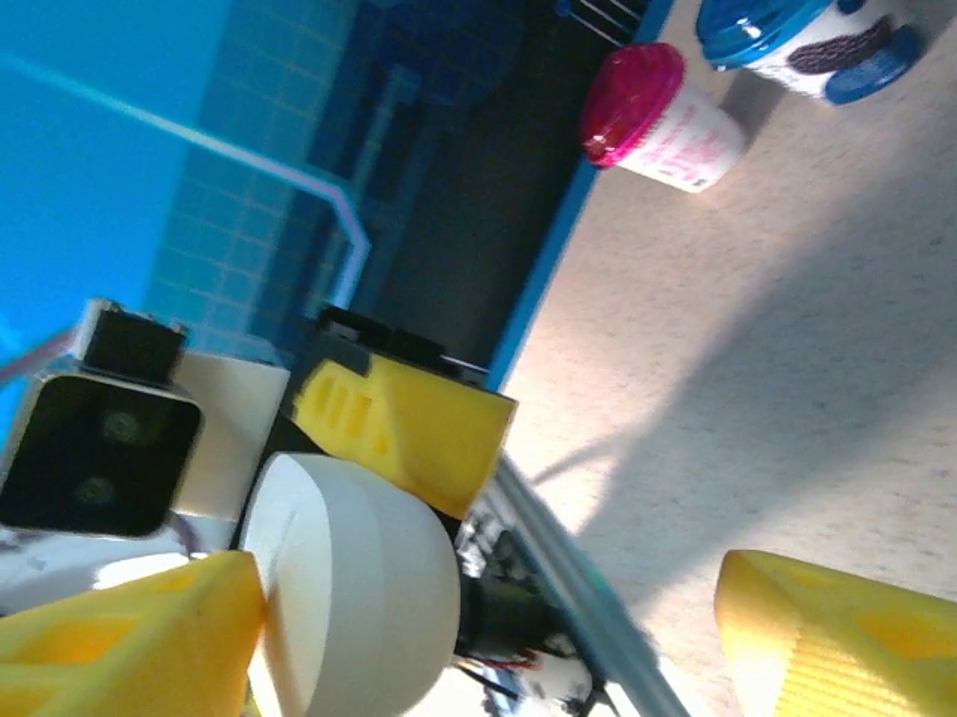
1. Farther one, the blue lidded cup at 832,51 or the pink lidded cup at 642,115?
pink lidded cup
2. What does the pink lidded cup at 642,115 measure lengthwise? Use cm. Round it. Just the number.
13
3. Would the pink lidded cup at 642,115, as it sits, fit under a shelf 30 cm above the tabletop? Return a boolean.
True
